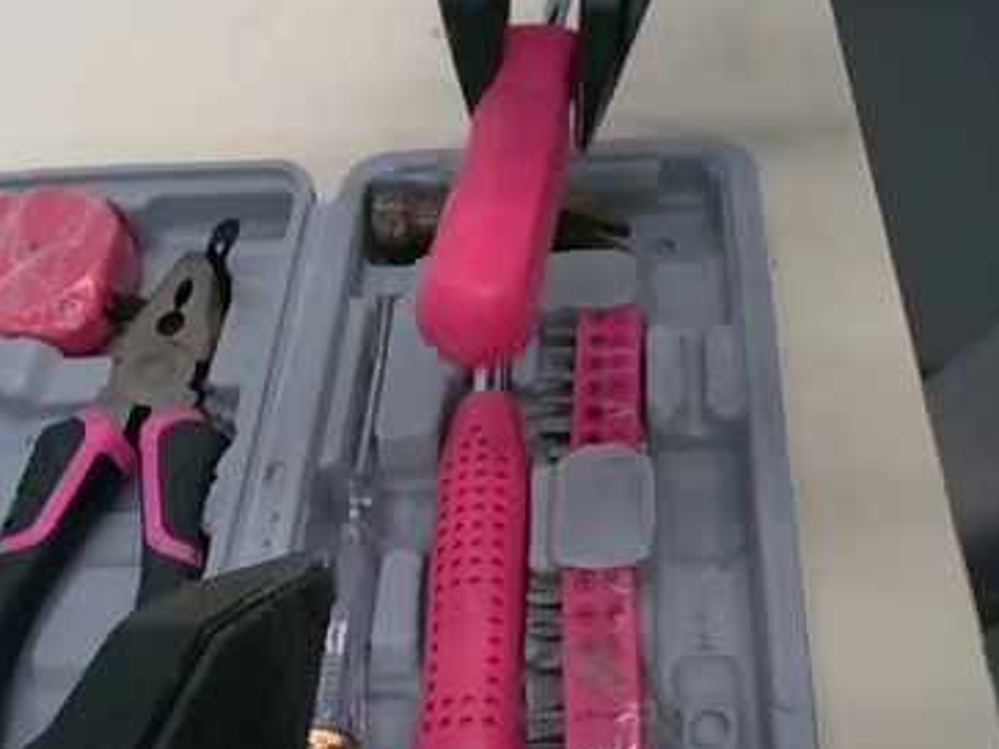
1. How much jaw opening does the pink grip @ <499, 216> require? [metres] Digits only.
0.020
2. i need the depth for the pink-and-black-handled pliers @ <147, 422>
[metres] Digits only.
0.262
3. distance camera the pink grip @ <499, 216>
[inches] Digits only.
7.5
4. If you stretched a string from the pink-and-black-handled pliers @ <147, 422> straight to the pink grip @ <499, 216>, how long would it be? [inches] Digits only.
4.8
